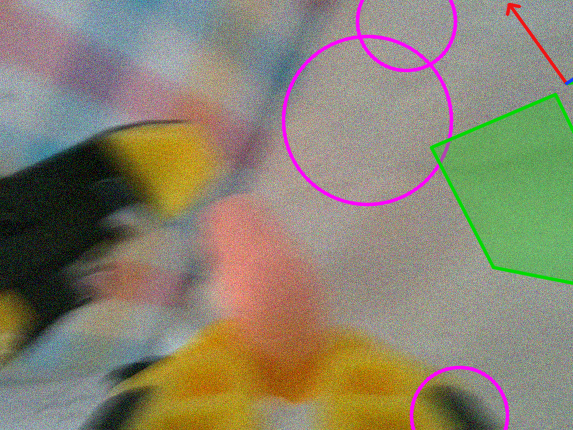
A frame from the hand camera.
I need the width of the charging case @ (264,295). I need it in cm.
2.1 cm
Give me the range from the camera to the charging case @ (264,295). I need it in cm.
7.0 cm
